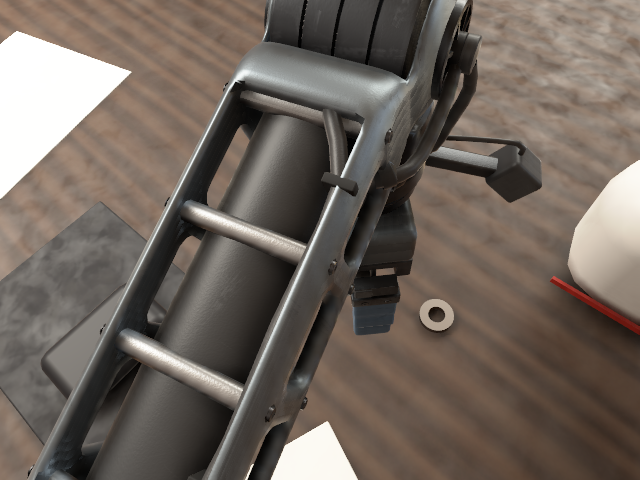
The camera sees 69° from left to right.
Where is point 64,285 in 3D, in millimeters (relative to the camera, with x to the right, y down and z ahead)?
(-335, 60, 609)

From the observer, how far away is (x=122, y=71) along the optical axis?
83.0 centimetres

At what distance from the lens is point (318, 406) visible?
1.693 feet

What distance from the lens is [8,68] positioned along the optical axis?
2.815 feet

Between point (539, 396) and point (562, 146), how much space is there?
368 millimetres

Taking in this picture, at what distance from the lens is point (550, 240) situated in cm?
60.0

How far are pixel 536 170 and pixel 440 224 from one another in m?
0.364

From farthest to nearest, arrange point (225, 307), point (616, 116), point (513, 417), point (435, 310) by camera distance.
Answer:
point (616, 116), point (435, 310), point (513, 417), point (225, 307)

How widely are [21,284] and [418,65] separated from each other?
0.631 meters

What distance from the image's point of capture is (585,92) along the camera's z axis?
28.60 inches

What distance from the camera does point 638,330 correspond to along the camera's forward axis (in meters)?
0.495

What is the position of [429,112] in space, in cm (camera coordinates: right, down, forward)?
(5.4, -6.2, 22.8)

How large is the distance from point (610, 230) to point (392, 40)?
0.385 m

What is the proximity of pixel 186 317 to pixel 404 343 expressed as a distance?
0.424m

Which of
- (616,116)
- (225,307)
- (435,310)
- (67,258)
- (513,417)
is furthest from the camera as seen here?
(616,116)

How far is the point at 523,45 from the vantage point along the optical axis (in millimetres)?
792

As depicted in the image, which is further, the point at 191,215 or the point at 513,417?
the point at 513,417

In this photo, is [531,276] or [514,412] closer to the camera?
[514,412]

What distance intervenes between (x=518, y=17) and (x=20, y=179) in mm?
878

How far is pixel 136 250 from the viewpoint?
62.9 centimetres

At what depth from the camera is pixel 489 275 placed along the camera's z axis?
58.1 centimetres

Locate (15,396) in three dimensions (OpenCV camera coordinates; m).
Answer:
(-0.353, 0.181, 0.539)

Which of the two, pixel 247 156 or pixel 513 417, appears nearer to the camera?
pixel 247 156
